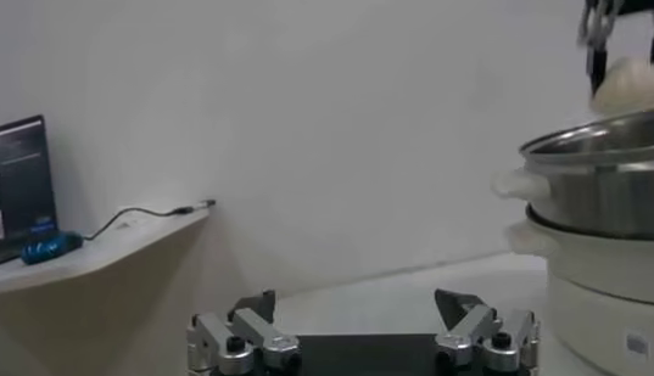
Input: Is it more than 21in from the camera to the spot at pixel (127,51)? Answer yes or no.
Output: Yes
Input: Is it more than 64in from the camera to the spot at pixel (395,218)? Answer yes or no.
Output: No
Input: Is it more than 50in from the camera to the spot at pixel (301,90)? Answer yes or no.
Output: No
